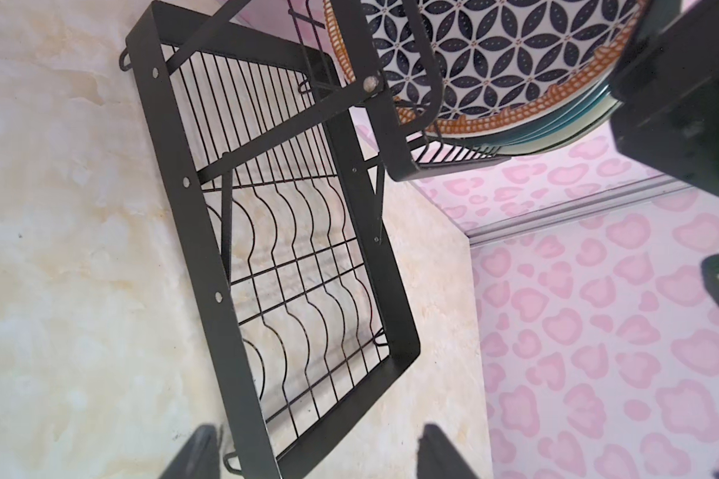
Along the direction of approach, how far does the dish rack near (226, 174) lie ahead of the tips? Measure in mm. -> 234 mm
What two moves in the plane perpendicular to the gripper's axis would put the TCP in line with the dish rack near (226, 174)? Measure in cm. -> 7.3 cm to the left; 2.3 cm down
